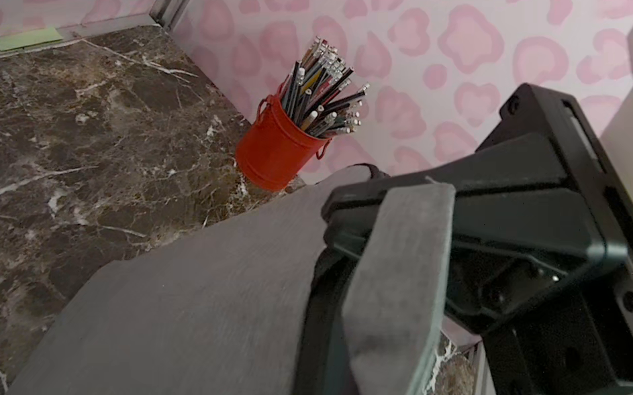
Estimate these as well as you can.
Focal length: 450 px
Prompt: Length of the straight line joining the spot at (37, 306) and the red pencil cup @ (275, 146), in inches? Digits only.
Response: 11.3

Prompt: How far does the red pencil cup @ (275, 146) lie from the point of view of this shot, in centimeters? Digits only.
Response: 60.0

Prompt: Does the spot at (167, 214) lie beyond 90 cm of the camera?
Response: no

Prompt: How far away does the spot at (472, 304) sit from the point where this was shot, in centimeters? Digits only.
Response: 16.5

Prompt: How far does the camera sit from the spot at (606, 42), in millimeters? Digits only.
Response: 510

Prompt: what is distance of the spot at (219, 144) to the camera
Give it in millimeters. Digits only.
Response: 641

